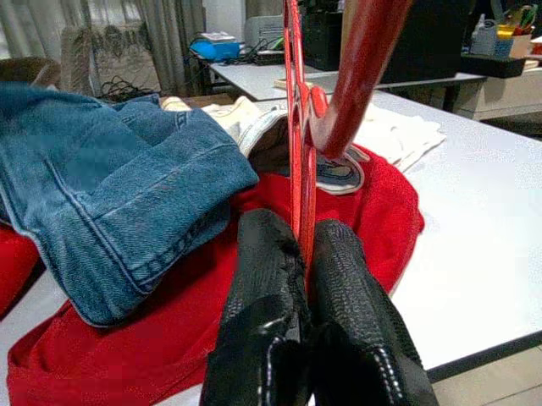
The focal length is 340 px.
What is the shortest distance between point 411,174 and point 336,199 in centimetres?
17.5

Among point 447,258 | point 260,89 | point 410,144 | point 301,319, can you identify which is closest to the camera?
point 301,319

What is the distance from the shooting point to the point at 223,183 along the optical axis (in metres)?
0.211

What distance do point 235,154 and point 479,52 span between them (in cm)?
111.1

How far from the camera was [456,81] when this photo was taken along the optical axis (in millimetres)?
960

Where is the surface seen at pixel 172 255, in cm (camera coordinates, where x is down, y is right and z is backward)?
(2.9, -5.5, -18.7)

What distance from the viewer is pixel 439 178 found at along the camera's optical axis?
422 mm

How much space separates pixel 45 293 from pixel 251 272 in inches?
10.15

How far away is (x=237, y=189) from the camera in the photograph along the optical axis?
0.214 meters

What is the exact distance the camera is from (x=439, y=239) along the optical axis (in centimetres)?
30.5

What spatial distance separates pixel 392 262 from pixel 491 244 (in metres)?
0.114

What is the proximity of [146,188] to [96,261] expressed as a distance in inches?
1.90

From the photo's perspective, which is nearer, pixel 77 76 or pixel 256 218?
pixel 256 218

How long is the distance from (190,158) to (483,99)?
3.560 ft

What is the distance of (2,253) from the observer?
10.08 inches

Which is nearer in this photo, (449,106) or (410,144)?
(410,144)

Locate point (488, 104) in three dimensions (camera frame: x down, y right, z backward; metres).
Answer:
(-0.294, 0.648, -1.030)

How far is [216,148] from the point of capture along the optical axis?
22.6 cm

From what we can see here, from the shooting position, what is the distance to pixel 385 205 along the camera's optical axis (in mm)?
288

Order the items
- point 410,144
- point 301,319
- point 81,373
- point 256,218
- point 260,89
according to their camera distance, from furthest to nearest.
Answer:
point 260,89
point 410,144
point 81,373
point 256,218
point 301,319

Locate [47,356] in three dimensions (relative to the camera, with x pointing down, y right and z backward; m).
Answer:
(0.086, -0.125, -0.191)

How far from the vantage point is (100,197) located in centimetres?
19.2
